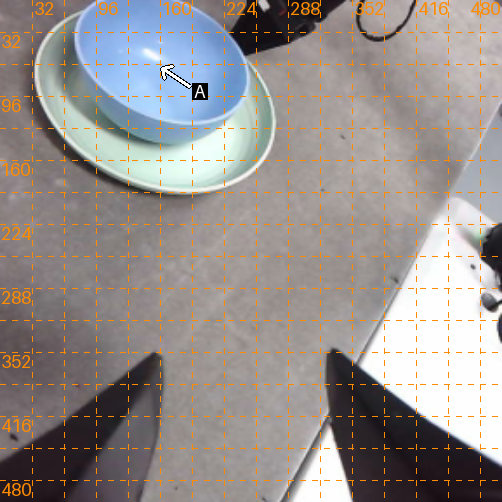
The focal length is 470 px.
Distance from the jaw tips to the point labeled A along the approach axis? approximately 0.356 metres
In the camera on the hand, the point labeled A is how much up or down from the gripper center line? 0.076 metres up
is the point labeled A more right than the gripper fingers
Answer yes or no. no
